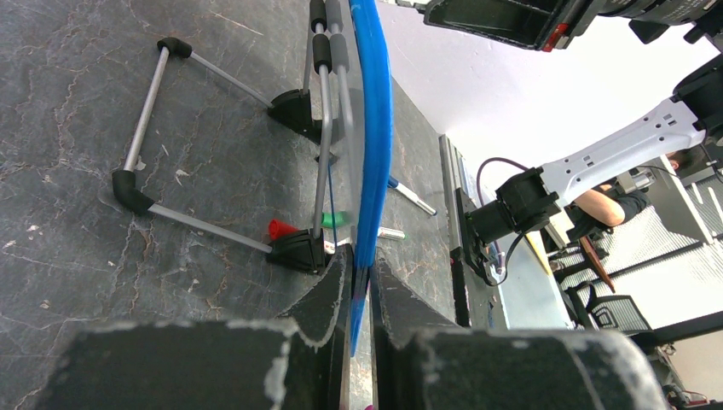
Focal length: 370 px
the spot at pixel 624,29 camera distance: 709 mm
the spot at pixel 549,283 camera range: 998 mm
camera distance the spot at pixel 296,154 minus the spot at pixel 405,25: -392 mm
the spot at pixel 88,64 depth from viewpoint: 217 mm
